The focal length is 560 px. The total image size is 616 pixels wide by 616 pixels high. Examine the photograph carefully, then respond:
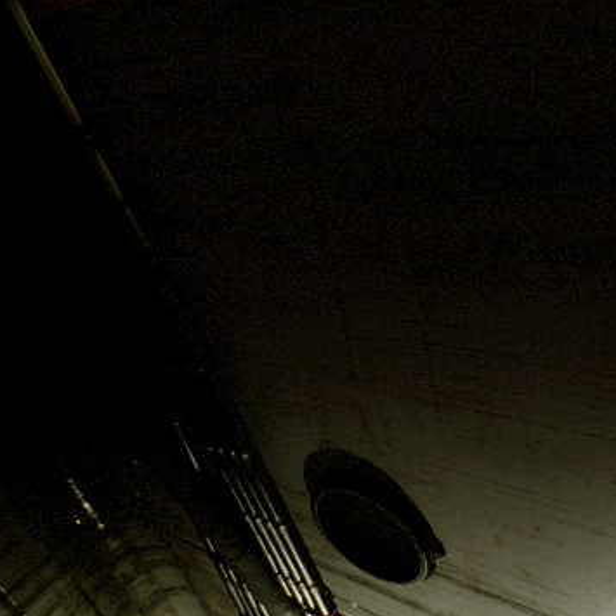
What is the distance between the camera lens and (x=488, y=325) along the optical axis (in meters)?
1.96

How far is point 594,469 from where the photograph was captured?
1945mm

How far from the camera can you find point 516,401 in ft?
6.69

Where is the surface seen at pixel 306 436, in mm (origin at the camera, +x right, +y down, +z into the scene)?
(12, 732, 3069)

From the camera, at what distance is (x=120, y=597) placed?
562 centimetres

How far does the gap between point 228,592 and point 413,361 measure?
399 centimetres

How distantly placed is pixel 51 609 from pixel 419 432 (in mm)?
4351

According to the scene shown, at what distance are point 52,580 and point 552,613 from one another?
439 cm

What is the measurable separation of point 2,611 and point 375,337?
440 cm

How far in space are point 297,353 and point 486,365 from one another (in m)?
1.01

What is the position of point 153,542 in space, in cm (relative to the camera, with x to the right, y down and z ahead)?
(-145, 232, 555)

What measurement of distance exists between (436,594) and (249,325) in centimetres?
190

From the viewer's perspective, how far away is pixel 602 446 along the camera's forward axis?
6.16 feet

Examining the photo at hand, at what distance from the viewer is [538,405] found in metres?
1.98

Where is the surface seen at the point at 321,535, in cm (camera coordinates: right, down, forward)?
(11, 150, 353)

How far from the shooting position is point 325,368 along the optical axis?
2.68m

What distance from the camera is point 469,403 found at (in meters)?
2.20

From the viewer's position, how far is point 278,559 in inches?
149
